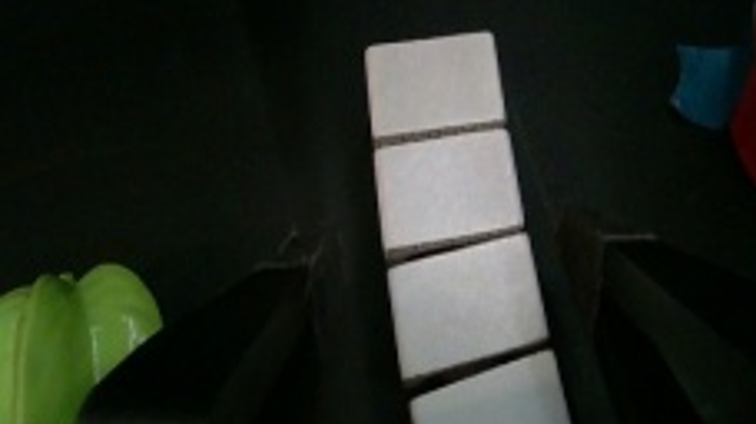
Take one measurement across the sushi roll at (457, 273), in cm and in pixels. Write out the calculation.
True size ≈ 3.6 cm
Edges: (389, 287), (532, 258)
Apparent size = sqrt((532 - 389)^2 + (287 - 258)^2) = 146 px
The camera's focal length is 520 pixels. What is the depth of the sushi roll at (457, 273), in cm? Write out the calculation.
Distance from the camera = focal length * true size / apparent size = 520 * 3.6 / 146 = 12.8 cm
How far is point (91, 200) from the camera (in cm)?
16.3
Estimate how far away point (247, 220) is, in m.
0.163
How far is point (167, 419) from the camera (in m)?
0.071
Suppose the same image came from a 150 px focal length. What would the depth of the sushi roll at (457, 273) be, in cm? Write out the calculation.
Distance from the camera = focal length * true size / apparent size = 150 * 3.6 / 146 = 3.7 cm
